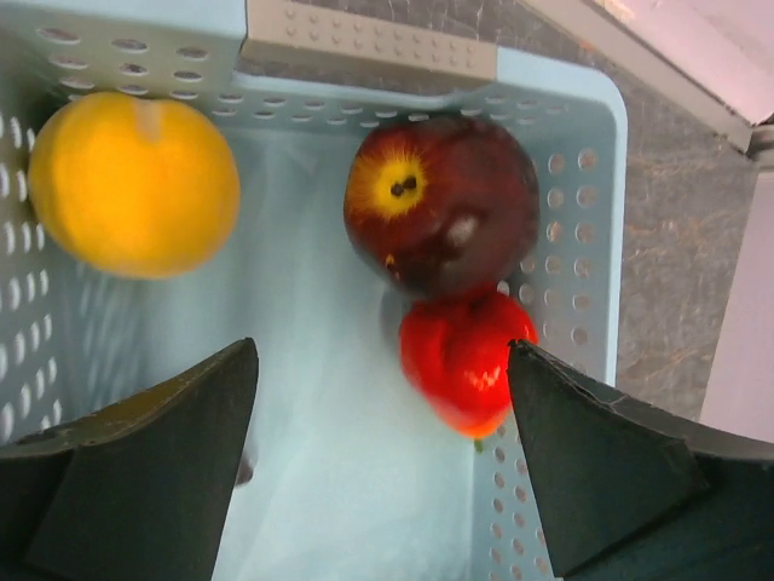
Q1. What's the sideways correction so the jaws line up with the basket located at (363, 73) in m? Format: JSON Count right as positive.
A1. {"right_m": -0.005}

Q2. The basket located at (363, 73): still ahead of the fingertips after they advance 0.03 metres in the direction they face? Format: JSON
A2. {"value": true}

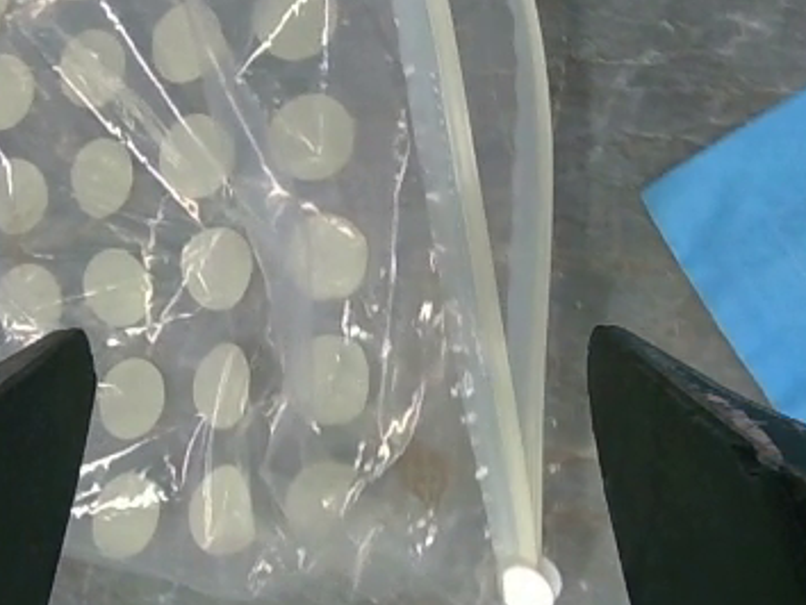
Q3. What's the sideways correction so the jaws line up with the zipper in m? Format: JSON Positive means right.
A3. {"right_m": 0.028}

Q4. The bag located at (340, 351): still ahead of the fingertips after they advance 0.1 metres in the direction they face? Format: JSON
A4. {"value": false}

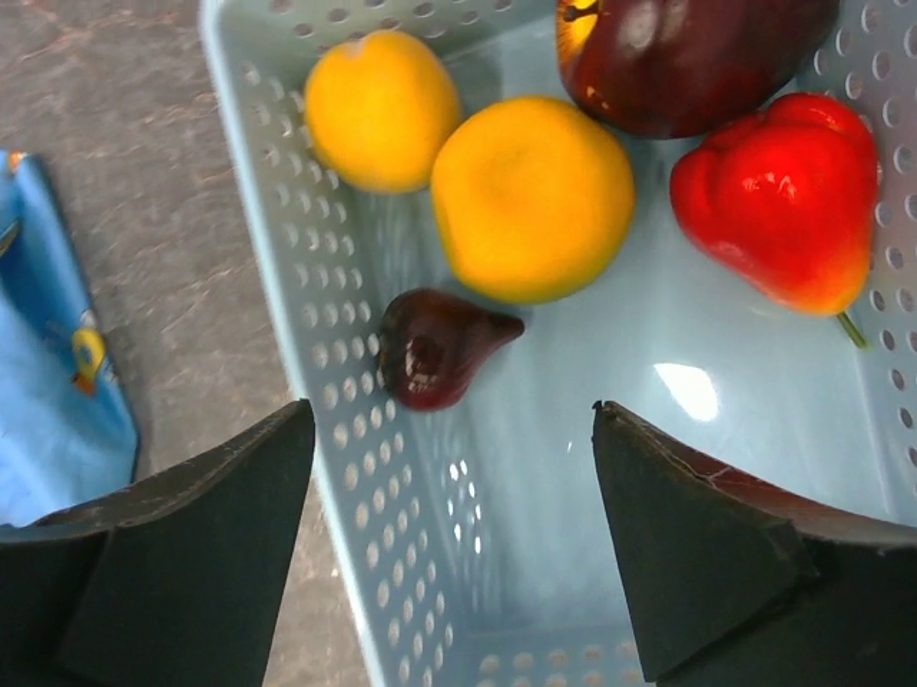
Q5. What's the sideways correction so the jaws line up with the yellow fruit located at (380, 108) in m? Format: JSON Use signs: + is right.
A5. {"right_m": -0.026}

Q6. The red fruit located at (781, 193): still ahead of the fingertips after they advance 0.035 metres in the direction they face? Format: JSON
A6. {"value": true}

